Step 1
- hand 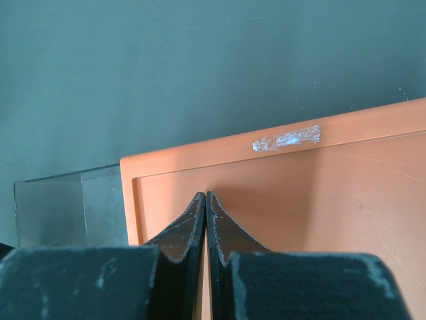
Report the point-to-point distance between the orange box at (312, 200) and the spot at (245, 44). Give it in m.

0.223 metres

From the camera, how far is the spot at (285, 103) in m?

0.280 metres

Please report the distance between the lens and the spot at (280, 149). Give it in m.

0.135 metres

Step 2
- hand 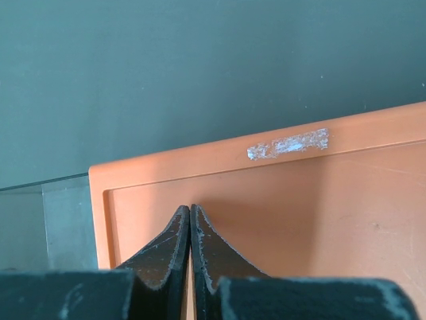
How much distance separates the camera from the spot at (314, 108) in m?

0.277 metres

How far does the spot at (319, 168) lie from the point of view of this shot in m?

0.134 metres

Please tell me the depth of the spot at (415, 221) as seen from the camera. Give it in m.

0.123 metres

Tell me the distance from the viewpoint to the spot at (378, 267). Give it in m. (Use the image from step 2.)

0.127 metres

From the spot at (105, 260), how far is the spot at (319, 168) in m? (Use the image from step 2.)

0.116 metres

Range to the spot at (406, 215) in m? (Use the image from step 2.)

0.124 metres

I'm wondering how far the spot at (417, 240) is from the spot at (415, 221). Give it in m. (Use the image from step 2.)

0.007 metres

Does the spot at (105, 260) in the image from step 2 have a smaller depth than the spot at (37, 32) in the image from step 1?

Yes

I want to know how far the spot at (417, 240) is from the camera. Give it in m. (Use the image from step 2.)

0.123 metres

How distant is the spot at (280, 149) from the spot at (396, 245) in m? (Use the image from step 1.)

0.070 metres

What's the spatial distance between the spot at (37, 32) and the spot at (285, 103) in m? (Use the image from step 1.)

0.399 metres

